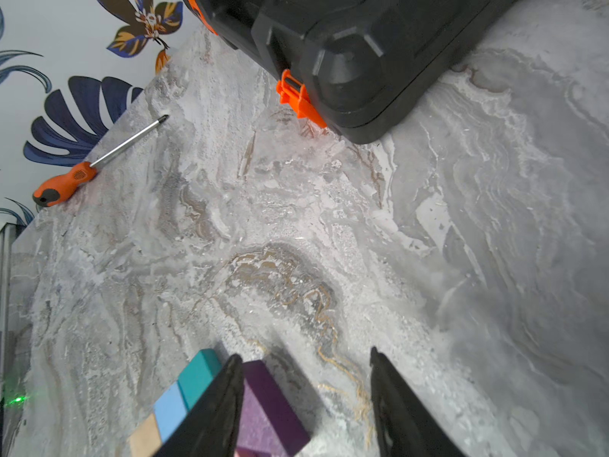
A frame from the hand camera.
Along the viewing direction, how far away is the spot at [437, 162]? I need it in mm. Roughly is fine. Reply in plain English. It's 181 millimeters away.
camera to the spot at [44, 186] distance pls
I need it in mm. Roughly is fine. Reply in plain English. It's 404 millimeters away.
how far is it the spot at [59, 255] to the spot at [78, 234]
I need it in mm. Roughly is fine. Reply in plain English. Around 48 millimeters.
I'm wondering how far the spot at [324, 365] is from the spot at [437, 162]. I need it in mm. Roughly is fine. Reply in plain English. 155 millimeters
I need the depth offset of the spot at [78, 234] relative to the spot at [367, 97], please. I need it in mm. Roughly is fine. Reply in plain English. I'd say 190 millimeters.
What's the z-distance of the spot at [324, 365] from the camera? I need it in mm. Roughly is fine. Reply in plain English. 173 millimeters or so.
